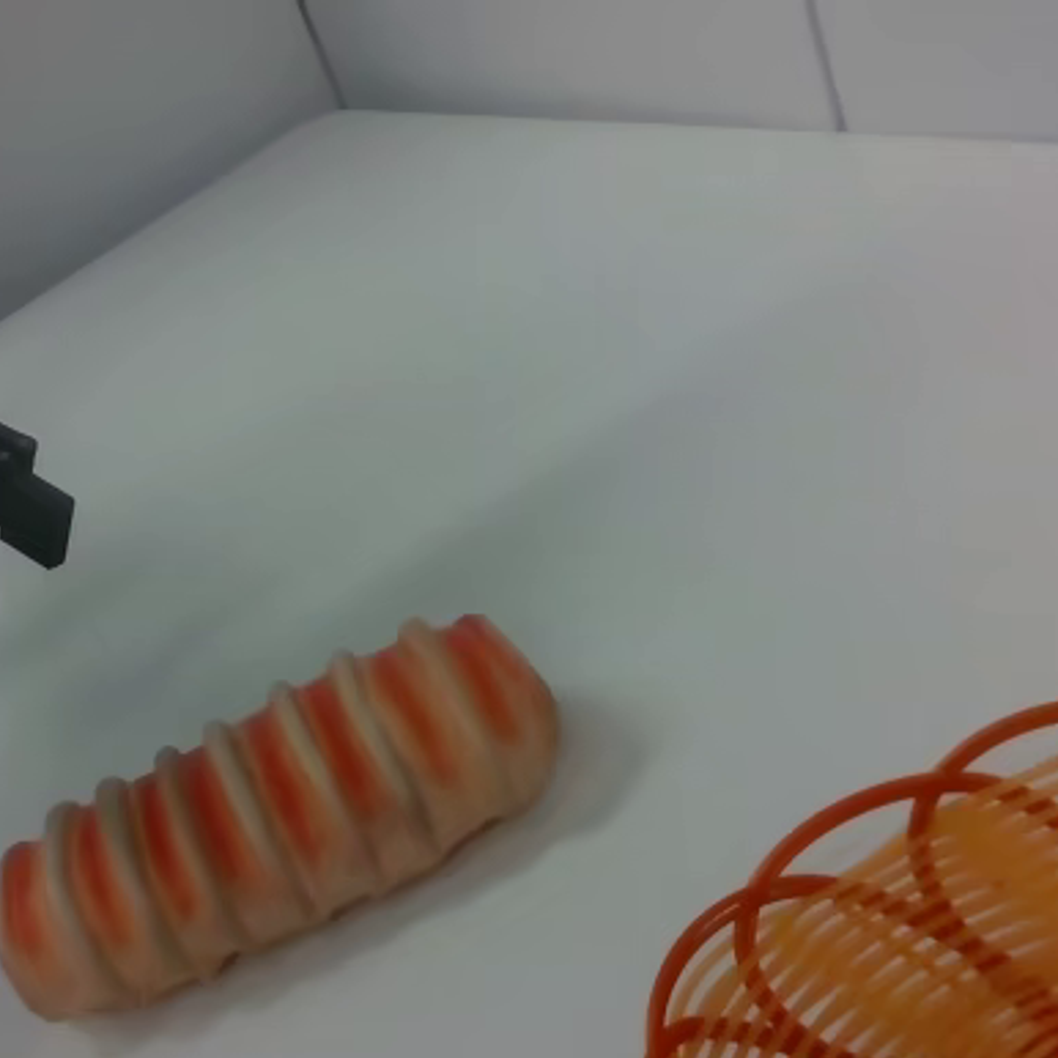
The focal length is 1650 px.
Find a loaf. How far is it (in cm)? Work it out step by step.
Pixel: (305, 809)
Opposite edges: (4, 962), (541, 682)
Size in the image = sqrt((541 - 4)^2 + (962 - 682)^2) = 606 px
Physical size: about 14.0 cm
Distance = focal length * physical size / size in the image = 1650 * 14.0 / 606 = 38.1 cm
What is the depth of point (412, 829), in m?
0.38
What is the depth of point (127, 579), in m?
0.58
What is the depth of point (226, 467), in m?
0.63
